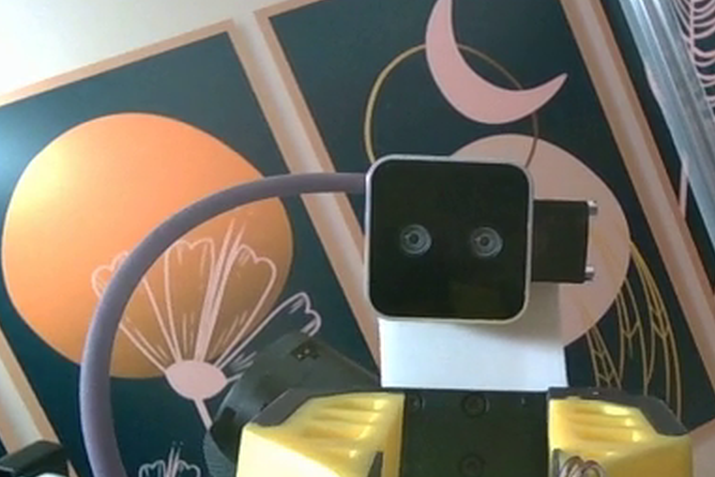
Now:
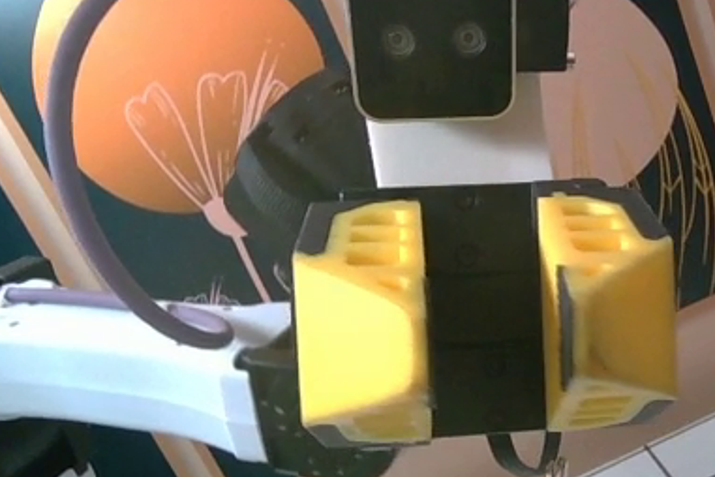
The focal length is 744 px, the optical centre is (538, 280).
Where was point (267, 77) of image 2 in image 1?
[234, 243]
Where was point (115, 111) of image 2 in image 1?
[81, 281]
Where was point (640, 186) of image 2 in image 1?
[600, 333]
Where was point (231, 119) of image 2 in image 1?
[198, 283]
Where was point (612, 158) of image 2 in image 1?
[571, 308]
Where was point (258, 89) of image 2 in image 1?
[225, 254]
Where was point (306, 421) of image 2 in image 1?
moved
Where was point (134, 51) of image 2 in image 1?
[104, 223]
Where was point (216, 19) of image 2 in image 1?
[187, 191]
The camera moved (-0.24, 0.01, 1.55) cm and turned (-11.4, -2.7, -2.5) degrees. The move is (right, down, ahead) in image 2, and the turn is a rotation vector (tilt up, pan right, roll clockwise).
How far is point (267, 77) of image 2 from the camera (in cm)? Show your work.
In image 1: (234, 243)
Lens distortion: small
With the camera's turn undone = (234, 243) rotated by (11.4, 2.7, 2.5) degrees = (271, 80)
Shift in x = 271 - 267 = 4 px, too small to triangulate
Depth ≈ 73.0 cm
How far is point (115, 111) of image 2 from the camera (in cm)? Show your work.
In image 1: (81, 281)
Lens distortion: small
With the camera's turn undone = (81, 281) rotated by (11.4, 2.7, 2.5) degrees = (122, 114)
Shift in x = 122 - 115 = 7 px, too small to triangulate
Depth ≈ 70.6 cm
